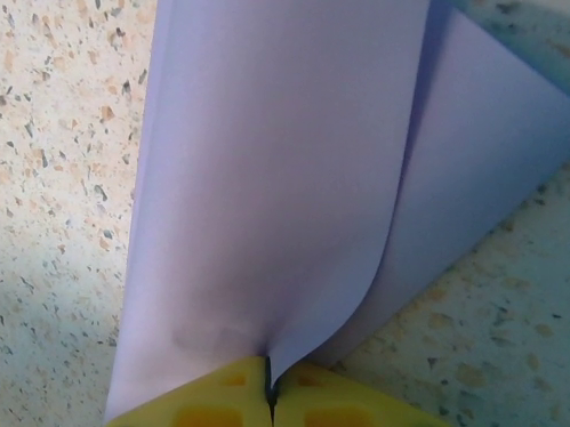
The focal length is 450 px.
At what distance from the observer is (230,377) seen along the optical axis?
7.9 centimetres

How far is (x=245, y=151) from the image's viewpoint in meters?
0.078

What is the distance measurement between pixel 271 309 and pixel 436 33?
0.184 ft

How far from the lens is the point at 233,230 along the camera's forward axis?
0.084 metres

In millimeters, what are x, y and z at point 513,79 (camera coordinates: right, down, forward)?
(30, -18, 60)

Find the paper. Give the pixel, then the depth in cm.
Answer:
(278,143), 7.5 cm

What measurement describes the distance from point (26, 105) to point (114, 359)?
7.1 cm

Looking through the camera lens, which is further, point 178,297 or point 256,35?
point 178,297

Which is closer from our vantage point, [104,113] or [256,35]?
[256,35]

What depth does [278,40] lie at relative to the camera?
0.070 meters

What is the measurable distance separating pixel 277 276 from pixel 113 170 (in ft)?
0.156

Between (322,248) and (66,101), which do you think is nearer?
(322,248)

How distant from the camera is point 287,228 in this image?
8.0cm

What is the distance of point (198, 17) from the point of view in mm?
74

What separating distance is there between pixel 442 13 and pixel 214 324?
0.231ft

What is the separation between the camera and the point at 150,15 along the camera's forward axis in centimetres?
8.7

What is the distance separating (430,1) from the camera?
0.062m

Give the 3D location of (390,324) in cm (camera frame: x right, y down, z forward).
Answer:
(1.8, 2.0, 7.9)
